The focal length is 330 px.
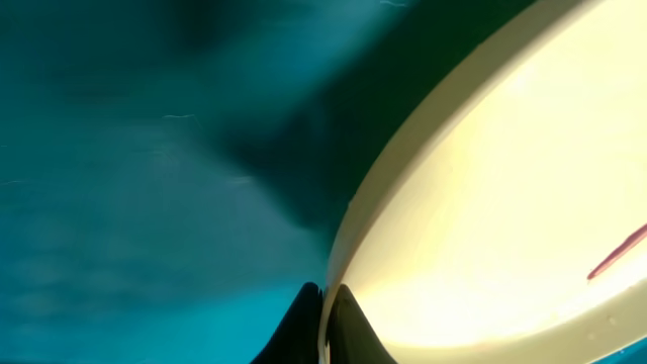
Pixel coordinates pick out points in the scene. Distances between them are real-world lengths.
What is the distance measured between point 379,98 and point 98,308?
0.378 feet

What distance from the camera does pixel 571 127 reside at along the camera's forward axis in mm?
96

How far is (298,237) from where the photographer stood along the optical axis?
109mm

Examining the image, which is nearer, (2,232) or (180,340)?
(2,232)

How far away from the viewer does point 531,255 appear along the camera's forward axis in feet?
0.416

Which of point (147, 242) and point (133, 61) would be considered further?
point (147, 242)

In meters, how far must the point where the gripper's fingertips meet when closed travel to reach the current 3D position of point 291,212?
0.027

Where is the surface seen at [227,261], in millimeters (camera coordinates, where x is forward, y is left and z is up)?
(109, 32, -26)

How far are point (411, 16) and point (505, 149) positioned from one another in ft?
0.156

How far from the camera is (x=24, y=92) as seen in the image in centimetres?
7.1

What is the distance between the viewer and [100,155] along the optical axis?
0.081 meters

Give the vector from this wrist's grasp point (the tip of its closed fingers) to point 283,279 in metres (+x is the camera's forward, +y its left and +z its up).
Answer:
(0.024, 0.014, -0.001)

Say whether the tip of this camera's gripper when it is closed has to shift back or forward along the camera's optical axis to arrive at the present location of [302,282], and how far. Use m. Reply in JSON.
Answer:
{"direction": "forward", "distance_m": 0.027}

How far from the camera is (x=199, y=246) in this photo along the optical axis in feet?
0.339

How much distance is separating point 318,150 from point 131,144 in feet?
0.155

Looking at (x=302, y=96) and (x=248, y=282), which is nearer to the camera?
(x=302, y=96)

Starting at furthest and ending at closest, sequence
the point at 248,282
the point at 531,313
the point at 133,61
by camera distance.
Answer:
1. the point at 531,313
2. the point at 248,282
3. the point at 133,61

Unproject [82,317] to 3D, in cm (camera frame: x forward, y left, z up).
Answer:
(11.2, 8.4, -4.7)

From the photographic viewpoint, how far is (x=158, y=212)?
0.094m

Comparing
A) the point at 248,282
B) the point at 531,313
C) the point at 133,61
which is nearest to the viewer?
the point at 133,61

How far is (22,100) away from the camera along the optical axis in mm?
70

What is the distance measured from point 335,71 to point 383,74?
1.2cm

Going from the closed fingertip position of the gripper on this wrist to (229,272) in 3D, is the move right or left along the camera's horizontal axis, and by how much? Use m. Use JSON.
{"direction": "left", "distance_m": 0.032}

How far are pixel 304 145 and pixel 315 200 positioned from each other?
2.0cm

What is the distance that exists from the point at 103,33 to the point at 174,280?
0.252 feet

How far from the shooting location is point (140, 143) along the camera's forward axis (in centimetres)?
8.1

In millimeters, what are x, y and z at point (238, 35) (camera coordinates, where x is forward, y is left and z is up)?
(71, 19, 32)
